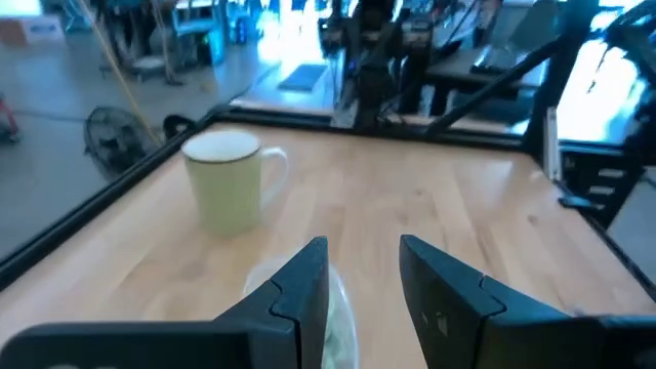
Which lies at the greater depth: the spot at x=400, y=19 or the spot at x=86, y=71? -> Farther: the spot at x=86, y=71
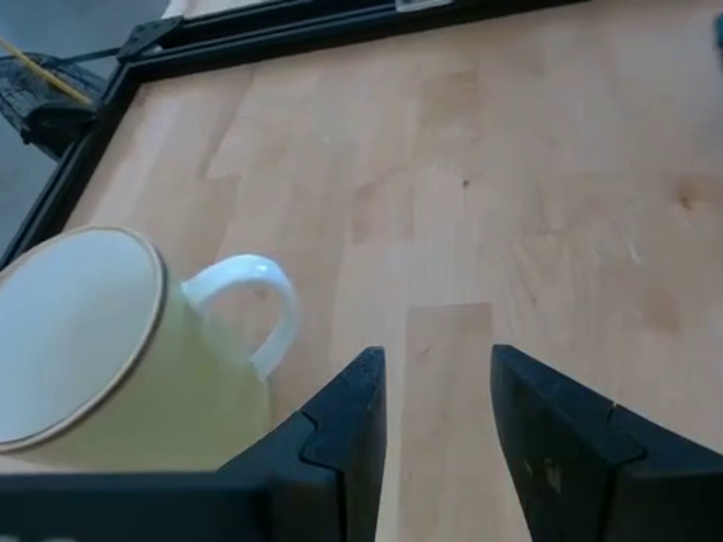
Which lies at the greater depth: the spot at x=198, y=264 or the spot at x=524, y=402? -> Farther: the spot at x=198, y=264
